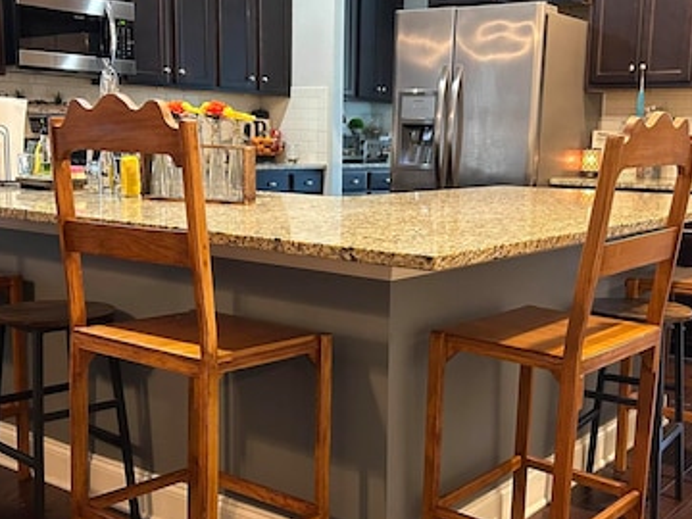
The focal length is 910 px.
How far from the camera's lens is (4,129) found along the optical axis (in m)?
3.17

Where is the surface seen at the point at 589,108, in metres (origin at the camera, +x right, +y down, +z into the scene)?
(1.40, -0.87, 5.24)

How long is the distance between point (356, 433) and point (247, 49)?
15.3 ft

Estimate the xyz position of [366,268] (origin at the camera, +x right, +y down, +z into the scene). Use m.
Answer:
(0.04, 0.02, 1.90)

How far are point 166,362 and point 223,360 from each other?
12 cm

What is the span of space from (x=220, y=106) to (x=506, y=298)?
980mm

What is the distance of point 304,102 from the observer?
6652 millimetres

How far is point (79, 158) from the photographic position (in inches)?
163

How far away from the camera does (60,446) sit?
2.80 meters

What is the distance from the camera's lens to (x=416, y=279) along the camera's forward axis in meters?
2.03

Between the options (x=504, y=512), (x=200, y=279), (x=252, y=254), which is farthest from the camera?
(x=504, y=512)

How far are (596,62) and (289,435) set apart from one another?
3571 mm

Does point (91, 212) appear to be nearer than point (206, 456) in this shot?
No

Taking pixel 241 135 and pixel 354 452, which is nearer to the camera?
pixel 354 452

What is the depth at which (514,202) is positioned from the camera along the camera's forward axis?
275cm

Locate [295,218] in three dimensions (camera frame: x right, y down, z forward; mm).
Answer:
(-120, -97, 2153)

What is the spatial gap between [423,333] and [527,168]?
294 centimetres

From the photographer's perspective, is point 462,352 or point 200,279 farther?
point 462,352

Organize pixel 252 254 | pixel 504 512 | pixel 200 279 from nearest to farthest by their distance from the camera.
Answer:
1. pixel 200 279
2. pixel 252 254
3. pixel 504 512

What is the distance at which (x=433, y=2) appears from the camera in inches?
214

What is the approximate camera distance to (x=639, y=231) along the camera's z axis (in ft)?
7.33

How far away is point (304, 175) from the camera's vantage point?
6.39 metres

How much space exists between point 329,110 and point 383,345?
4.71m
